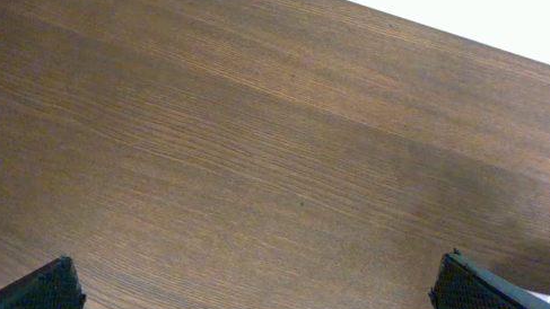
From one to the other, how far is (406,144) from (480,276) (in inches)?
14.14

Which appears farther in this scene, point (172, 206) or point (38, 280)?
point (172, 206)

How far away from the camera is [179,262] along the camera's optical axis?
1.222 ft

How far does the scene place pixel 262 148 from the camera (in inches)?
15.97

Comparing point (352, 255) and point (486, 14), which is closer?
point (352, 255)

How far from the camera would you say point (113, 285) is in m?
0.362

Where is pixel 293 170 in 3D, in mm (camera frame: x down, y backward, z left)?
(18, -404, -19)

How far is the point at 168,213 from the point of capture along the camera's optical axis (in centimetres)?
38.1

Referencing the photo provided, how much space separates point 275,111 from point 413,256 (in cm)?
21.7

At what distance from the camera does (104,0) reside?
0.425 metres

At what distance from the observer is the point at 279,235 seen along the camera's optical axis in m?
0.388

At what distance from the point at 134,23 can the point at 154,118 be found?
0.122 m

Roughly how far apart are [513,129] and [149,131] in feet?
1.382

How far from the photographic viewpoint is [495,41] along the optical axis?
1.497 feet

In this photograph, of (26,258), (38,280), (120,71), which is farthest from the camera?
(120,71)

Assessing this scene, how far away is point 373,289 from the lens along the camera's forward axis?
0.386 metres

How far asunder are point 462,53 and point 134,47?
15.56 inches

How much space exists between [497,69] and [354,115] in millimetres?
195

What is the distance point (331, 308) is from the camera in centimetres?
37.8

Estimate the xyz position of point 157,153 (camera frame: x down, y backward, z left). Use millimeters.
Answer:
(-1, -393, 128)

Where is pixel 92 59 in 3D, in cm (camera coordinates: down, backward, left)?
(-10.9, -40.8, 21.0)

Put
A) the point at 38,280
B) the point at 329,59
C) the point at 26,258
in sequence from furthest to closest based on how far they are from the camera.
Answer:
the point at 329,59 > the point at 26,258 > the point at 38,280

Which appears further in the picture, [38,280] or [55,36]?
[55,36]
